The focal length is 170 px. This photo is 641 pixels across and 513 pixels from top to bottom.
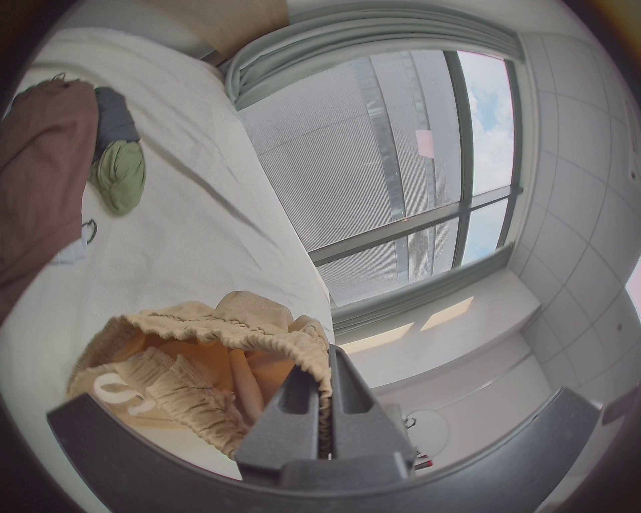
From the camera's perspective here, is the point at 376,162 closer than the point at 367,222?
Yes

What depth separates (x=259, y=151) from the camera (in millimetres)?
1045

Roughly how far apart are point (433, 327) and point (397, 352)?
520 millimetres

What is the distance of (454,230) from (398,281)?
83.5 centimetres

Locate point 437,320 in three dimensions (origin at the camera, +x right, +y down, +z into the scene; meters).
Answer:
(1.425, 0.765, 1.777)

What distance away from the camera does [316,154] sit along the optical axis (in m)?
1.114

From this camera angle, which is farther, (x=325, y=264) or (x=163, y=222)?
(x=325, y=264)

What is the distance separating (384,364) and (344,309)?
78.9cm

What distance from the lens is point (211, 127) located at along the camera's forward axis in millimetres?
502

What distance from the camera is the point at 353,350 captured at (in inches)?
75.67

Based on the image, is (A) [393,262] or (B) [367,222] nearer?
(B) [367,222]

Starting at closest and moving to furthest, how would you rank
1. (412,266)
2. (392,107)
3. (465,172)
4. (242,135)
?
(242,135) → (392,107) → (465,172) → (412,266)

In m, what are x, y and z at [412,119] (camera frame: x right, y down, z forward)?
(0.682, -1.014, 0.972)

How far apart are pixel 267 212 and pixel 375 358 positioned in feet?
6.225

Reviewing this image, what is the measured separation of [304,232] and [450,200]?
1.463m

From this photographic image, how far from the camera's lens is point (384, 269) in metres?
1.710

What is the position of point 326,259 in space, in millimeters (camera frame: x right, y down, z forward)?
(55, 25, 1535)

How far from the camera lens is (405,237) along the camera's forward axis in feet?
4.912

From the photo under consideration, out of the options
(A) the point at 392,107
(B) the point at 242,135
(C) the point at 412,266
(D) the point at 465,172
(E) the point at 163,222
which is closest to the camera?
(E) the point at 163,222

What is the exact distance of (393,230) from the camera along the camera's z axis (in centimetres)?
144.7

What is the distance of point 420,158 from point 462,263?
60.25 inches

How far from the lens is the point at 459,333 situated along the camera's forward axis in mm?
1558

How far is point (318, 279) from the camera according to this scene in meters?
1.492
